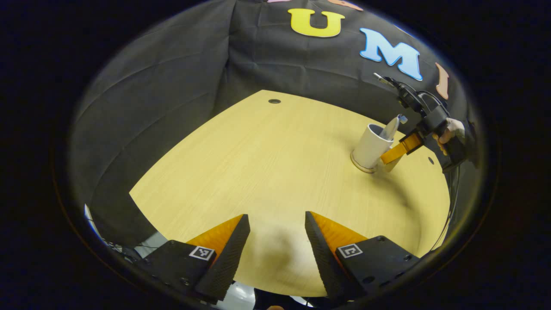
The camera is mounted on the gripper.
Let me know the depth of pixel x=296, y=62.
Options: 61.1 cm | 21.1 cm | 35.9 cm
61.1 cm
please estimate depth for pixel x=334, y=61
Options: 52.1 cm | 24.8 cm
52.1 cm
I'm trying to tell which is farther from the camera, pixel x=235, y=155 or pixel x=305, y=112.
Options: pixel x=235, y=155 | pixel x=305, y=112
pixel x=305, y=112
